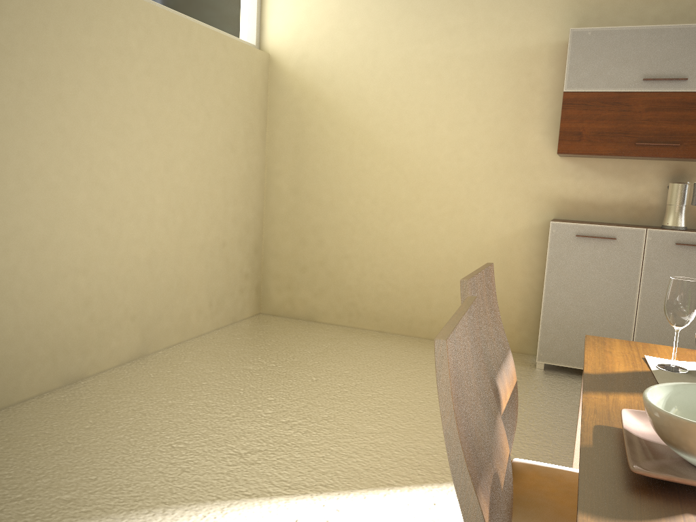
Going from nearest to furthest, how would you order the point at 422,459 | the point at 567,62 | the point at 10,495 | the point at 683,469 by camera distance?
the point at 683,469, the point at 10,495, the point at 422,459, the point at 567,62

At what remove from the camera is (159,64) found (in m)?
3.77

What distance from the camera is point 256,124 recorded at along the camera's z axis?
4918 mm

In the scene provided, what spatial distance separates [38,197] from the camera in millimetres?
3047

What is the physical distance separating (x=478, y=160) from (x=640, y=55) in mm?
1238

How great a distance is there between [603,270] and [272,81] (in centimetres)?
298

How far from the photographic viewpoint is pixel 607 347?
5.65ft

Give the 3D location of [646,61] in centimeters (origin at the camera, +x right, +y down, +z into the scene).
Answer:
(182, -122, 368)

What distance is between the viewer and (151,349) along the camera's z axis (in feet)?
13.1

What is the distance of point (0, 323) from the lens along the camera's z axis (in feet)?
9.58

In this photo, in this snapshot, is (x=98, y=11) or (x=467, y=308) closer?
(x=467, y=308)

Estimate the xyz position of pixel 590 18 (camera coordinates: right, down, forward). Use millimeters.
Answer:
(1643, -1639, 4077)

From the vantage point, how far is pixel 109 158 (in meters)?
3.47

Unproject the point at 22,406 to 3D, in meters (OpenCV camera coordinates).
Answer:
(-1.64, 0.73, 3.03)

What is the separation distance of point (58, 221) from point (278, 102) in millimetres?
2342

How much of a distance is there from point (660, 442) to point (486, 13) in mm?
3903

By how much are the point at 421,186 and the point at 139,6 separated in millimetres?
2289

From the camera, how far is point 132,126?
3.61m

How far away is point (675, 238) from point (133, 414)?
3.30m

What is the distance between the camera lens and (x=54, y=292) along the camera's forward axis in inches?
126

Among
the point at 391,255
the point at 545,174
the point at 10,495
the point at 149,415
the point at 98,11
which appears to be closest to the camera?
the point at 10,495

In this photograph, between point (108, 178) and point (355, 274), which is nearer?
point (108, 178)

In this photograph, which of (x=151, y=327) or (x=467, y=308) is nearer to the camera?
(x=467, y=308)
